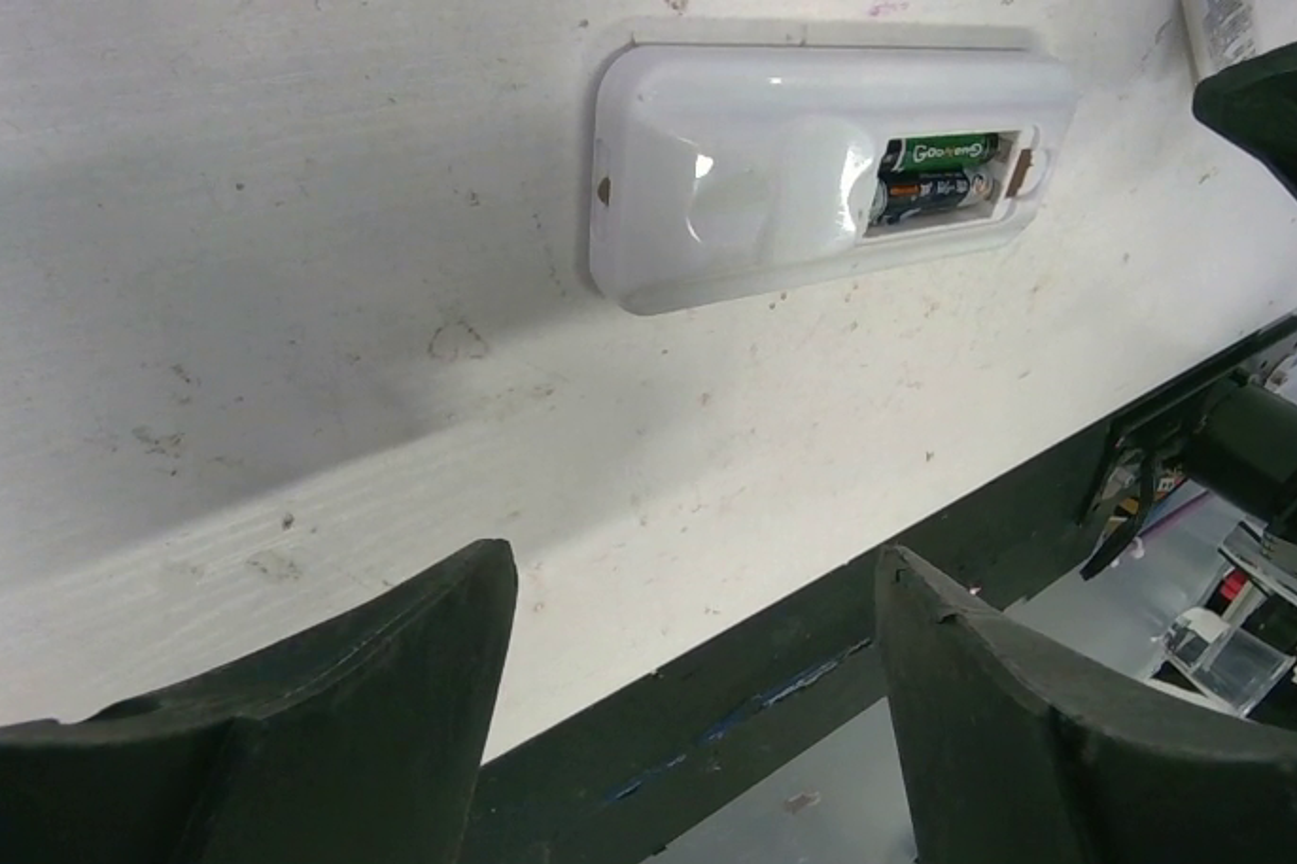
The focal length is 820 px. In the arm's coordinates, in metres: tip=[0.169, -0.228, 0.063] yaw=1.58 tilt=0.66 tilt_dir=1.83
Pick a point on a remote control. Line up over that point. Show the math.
Remote control: pixel (776, 182)
Where the gripper would land: (550, 404)
Offset right in the image ≈ 0.043 m
Offset up in the image ≈ 0.048 m
Image right, in the arm's axes = (cos(yaw), sin(yaw)) = (cos(1.58), sin(1.58)) = (-0.009, 1.000)
Image up, in the arm's axes = (-sin(yaw), cos(yaw)) = (-1.000, -0.009)
Move = offset right · image right + offset up · image up = 0.043 · (-0.009, 1.000) + 0.048 · (-1.000, -0.009) = (-0.048, 0.043) m
Goal = tip + move = (0.169, -0.228) + (-0.048, 0.043) = (0.121, -0.185) m
Length of the move = √((-0.048)² + 0.043²) = 0.064 m
Lined up to begin with (within 0.02 m)? 0.064 ≥ 0.02, so no
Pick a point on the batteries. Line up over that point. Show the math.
Batteries: pixel (942, 174)
Where the gripper would land: (550, 404)
Offset right in the image ≈ 0.096 m
Offset up in the image ≈ 0.035 m
Image right, in the arm's axes = (cos(yaw), sin(yaw)) = (cos(1.58), sin(1.58)) = (-0.009, 1.000)
Image up, in the arm's axes = (-sin(yaw), cos(yaw)) = (-1.000, -0.009)
Move = offset right · image right + offset up · image up = 0.096 · (-0.009, 1.000) + 0.035 · (-1.000, -0.009) = (-0.036, 0.096) m
Goal = tip + move = (0.169, -0.228) + (-0.036, 0.096) = (0.133, -0.132) m
Length of the move = √((-0.036)² + 0.096²) = 0.103 m
Lined up to begin with (within 0.02 m)? 0.103 ≥ 0.02, so no
